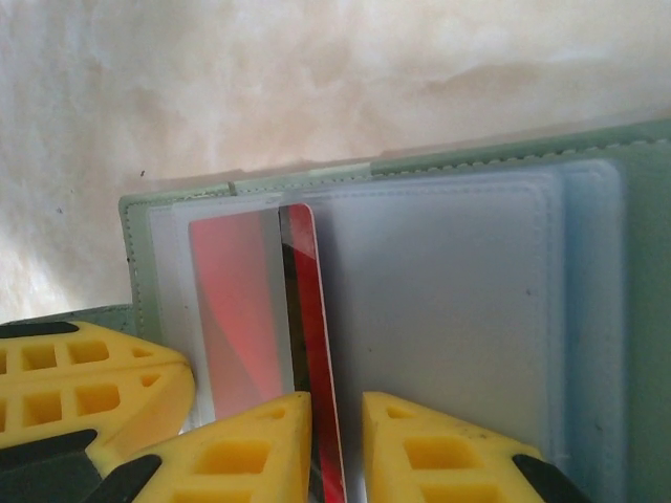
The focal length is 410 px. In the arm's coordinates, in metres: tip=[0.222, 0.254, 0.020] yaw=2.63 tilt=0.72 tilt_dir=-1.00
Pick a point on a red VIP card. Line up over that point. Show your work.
Red VIP card: at (255, 259)
Where the gripper would land: (338, 411)
Error right in the picture ~ -0.026 m
Error up in the picture ~ 0.032 m
Picture right, in the arm's axes = (cos(yaw), sin(yaw)) = (cos(2.63), sin(2.63)) = (-0.872, 0.490)
Picture up, in the arm's axes = (-sin(yaw), cos(yaw)) = (-0.490, -0.872)
Move = error right * picture right + error up * picture up = -0.026 * (-0.872, 0.490) + 0.032 * (-0.490, -0.872) = (0.007, -0.041) m
Target = tip + move = (0.222, 0.254) + (0.007, -0.041) = (0.229, 0.213) m
Length of the move = sqrt(0.007**2 + (-0.041)**2) = 0.042 m
Lined up before moving (within 0.02 m)? 0.042 >= 0.02, so no
